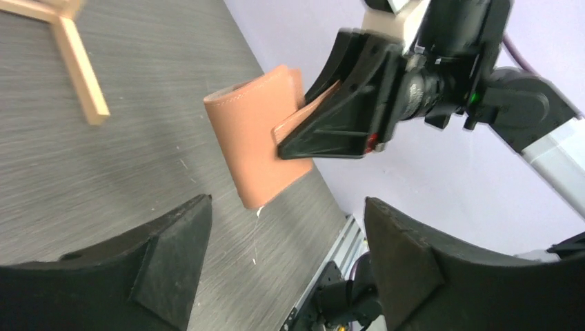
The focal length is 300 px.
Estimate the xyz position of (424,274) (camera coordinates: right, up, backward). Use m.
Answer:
(0.038, -0.030, -0.084)

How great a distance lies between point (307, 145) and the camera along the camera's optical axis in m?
0.253

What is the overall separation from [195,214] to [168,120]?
1.077ft

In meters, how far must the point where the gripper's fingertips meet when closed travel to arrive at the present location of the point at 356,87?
0.127

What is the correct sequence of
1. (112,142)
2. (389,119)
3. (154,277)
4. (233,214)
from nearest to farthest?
(154,277), (389,119), (112,142), (233,214)

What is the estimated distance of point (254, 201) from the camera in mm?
254

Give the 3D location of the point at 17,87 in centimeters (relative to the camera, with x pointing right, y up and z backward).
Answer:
(-26.2, 7.6, -28.2)

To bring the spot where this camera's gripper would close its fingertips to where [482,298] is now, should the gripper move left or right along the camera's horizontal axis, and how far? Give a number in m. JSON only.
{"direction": "right", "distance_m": 0.041}

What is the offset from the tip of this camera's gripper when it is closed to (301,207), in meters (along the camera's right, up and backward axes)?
(0.020, -0.061, -0.447)

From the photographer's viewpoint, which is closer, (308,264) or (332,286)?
(332,286)

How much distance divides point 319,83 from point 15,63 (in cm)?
29.7

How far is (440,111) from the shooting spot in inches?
11.47

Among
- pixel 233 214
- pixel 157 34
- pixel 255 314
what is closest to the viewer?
pixel 255 314

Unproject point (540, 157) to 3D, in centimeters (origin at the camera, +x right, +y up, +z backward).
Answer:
(23.7, 0.9, -28.1)

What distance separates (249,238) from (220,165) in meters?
0.120

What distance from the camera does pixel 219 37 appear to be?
62.6cm

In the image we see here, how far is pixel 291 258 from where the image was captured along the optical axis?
502mm

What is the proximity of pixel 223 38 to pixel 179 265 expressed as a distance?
62.7cm

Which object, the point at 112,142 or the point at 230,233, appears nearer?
the point at 112,142

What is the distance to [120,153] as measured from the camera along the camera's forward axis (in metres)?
0.337

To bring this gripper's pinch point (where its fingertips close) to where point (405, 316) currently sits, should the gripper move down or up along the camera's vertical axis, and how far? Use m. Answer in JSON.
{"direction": "down", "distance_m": 0.032}

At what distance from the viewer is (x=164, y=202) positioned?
1.164 ft

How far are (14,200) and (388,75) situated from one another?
1.051ft

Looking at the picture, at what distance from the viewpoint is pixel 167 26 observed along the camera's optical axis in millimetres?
504

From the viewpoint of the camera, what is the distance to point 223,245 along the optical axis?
39.8cm

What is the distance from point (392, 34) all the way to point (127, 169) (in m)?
0.304

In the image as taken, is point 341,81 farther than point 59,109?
No
